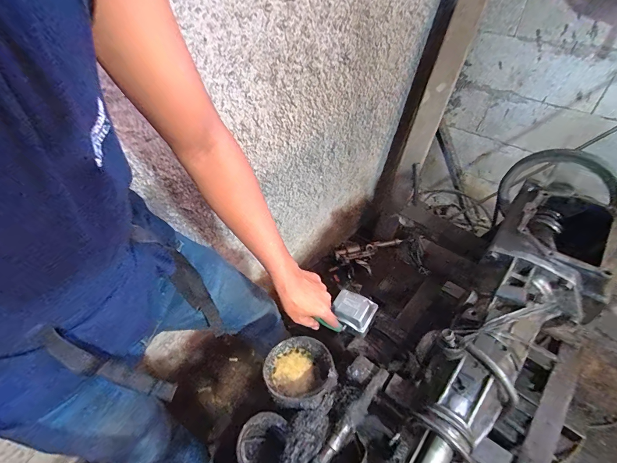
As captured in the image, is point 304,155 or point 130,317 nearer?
point 130,317

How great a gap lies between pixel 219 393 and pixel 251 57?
1.119m

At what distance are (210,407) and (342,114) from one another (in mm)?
1164

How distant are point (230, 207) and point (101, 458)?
504mm

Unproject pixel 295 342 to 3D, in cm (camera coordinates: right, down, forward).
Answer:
(-2.4, 20.6, 58.2)

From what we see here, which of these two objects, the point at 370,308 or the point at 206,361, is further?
the point at 206,361

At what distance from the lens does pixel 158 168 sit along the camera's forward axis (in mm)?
771

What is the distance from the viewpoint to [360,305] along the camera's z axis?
62.9 centimetres

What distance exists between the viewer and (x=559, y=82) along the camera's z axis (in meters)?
1.090

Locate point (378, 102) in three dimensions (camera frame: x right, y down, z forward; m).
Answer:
(0.285, -0.522, 1.254)

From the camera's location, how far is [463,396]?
1.335 feet

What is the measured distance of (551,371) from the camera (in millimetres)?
564

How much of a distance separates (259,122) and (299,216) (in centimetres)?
44.6

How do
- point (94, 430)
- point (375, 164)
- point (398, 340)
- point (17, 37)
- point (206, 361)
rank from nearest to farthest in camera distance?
point (17, 37), point (94, 430), point (398, 340), point (206, 361), point (375, 164)

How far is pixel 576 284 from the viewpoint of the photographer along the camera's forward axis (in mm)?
475

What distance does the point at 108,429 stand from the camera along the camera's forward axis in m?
0.495

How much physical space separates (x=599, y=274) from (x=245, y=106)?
831 millimetres

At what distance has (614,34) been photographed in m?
0.915

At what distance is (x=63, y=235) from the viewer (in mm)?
243

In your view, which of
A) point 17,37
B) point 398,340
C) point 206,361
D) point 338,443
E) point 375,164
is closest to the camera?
point 17,37

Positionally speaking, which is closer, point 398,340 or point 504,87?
point 398,340

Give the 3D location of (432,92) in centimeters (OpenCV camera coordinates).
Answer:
(50.4, -56.2, 125.4)

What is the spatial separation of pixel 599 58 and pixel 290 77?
1003mm
